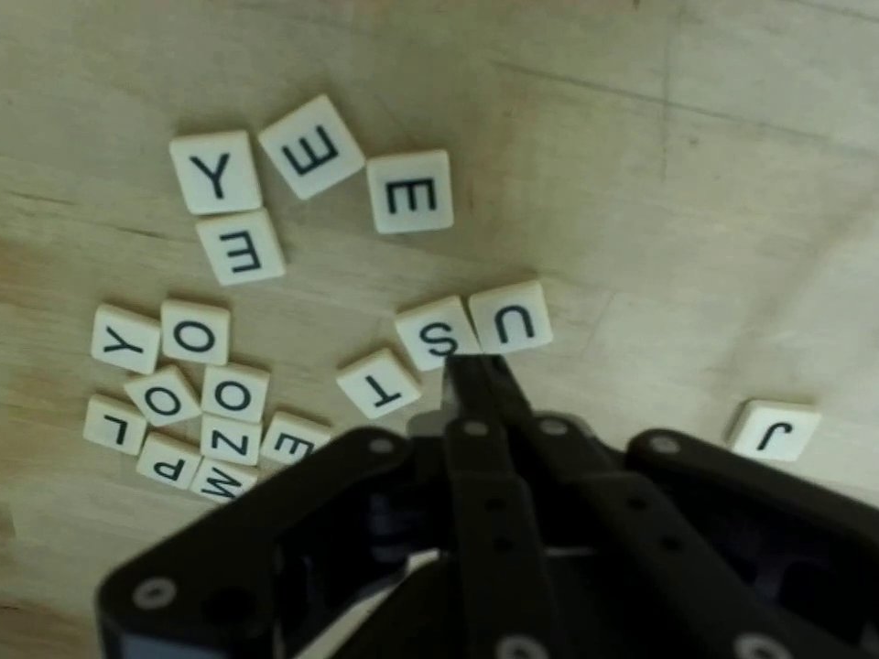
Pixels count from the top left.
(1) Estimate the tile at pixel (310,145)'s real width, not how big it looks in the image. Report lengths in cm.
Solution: About 1.9 centimeters.
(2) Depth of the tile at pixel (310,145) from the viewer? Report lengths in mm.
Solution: 152 millimeters.
